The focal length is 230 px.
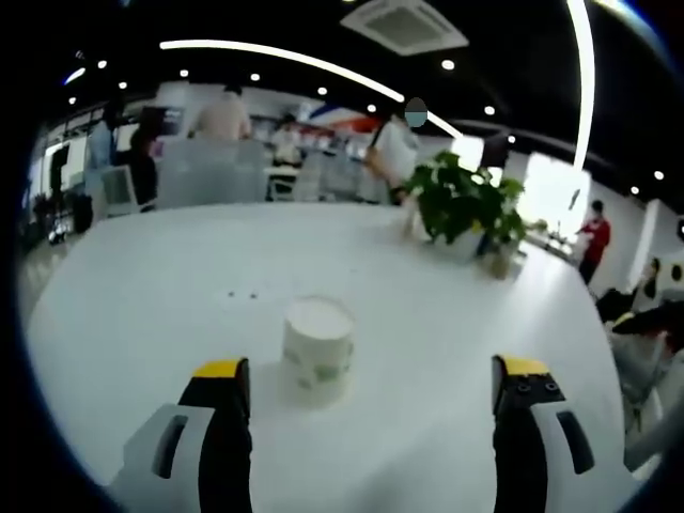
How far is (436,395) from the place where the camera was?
0.660ft

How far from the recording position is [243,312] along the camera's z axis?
0.26m

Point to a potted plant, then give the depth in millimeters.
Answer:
(467,208), 533 millimeters

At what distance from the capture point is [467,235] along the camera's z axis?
0.59 meters

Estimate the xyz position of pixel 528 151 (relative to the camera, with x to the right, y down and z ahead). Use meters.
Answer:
(3.625, -2.502, 3.675)

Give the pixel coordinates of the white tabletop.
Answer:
(428,342)

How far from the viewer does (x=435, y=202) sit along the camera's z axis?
0.58m

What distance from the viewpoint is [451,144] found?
4.74m

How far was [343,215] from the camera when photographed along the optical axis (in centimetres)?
85.2

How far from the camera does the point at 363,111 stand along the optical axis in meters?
4.83

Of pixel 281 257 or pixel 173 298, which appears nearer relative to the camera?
pixel 173 298

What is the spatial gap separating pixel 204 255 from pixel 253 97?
16.191 feet

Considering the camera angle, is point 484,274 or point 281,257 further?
point 484,274

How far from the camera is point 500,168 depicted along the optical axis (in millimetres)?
1625

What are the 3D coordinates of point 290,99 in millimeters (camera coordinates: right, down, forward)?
(-1646, -3531, 3799)

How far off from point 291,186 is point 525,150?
4.93 m

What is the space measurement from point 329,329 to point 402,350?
0.462 feet

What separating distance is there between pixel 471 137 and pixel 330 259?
18.303 ft

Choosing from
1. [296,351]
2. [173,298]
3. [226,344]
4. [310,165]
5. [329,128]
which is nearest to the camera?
[296,351]
